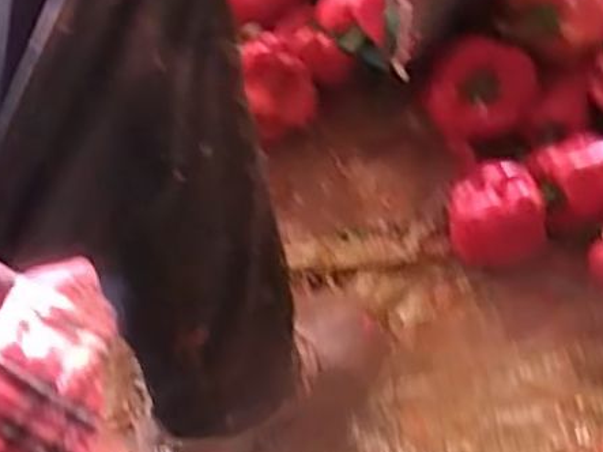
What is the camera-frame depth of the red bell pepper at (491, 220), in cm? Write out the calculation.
Edges: (497, 159), (497, 267)
Real span across the line of sight: about 9.7 cm
Span in pixels = 267 - 159 = 108 px
Focal length: about 880 px
Distance from the camera = focal length * real span / span in pixels = 880 * 9.7 / 108 = 79.0 cm
